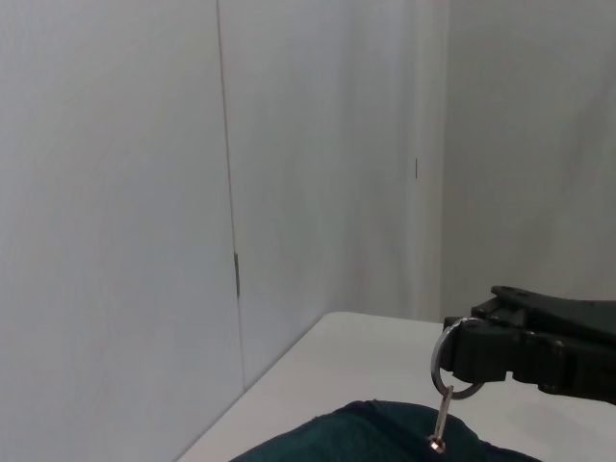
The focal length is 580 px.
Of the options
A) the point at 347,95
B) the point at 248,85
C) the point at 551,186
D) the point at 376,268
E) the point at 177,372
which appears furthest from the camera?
the point at 551,186

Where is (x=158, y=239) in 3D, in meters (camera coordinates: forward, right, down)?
(0.439, -0.107, 0.004)

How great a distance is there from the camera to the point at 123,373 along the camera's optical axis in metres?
0.414

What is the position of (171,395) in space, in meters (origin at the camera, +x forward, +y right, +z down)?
(0.470, -0.103, 0.129)

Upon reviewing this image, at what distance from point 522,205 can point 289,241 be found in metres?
0.989

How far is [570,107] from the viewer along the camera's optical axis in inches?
54.02

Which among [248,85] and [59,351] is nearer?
[59,351]

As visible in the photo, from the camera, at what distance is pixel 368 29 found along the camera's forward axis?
85.3cm

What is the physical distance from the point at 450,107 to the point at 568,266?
0.488 meters

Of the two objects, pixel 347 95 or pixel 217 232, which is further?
pixel 347 95

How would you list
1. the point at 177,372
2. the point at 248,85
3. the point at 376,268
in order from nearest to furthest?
the point at 177,372, the point at 248,85, the point at 376,268

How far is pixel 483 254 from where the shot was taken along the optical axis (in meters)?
1.534

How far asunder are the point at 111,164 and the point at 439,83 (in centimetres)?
111.7

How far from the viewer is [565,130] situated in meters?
1.387

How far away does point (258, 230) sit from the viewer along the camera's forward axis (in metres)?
0.585

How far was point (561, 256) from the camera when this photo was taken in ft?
4.778

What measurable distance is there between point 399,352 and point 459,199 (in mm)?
938

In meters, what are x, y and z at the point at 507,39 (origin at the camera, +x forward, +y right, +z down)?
(1.395, 0.485, -0.457)

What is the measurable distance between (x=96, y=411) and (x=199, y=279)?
0.454 ft

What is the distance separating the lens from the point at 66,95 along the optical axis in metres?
0.349

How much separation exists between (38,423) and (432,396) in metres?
0.362

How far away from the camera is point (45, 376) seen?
1.149 ft

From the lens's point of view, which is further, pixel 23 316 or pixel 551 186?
pixel 551 186
